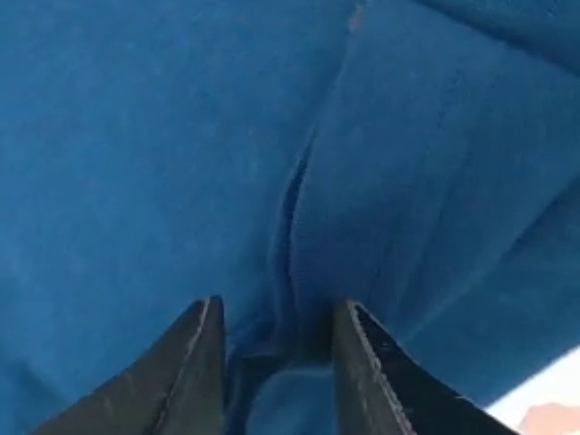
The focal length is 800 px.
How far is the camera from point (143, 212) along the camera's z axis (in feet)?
0.54

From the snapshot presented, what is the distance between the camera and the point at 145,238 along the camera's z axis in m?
0.17

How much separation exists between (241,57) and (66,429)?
0.08 metres

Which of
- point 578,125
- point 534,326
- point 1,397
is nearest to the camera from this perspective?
point 578,125

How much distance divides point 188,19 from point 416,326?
7.3cm

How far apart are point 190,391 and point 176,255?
0.216ft

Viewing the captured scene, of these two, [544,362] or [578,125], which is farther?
[544,362]

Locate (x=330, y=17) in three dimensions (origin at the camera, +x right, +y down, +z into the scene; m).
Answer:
(0.007, -0.035, 0.142)

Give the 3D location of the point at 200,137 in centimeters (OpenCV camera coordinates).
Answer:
(-1.7, -1.6, 15.5)

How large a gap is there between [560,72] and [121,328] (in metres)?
0.10

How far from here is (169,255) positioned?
0.17m

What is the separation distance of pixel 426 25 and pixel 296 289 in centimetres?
5.6

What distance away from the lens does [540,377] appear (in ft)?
0.56

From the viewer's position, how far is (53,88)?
0.16 m

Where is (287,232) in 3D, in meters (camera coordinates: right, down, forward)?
(0.000, 0.003, 0.156)

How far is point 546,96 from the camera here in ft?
0.45

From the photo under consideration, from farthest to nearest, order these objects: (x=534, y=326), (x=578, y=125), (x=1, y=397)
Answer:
1. (x=1, y=397)
2. (x=534, y=326)
3. (x=578, y=125)

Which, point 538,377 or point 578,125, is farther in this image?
point 538,377

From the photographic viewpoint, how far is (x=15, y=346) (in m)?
0.18

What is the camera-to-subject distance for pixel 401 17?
138 mm

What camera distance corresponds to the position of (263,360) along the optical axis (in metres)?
0.17

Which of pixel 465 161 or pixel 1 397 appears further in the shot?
pixel 1 397
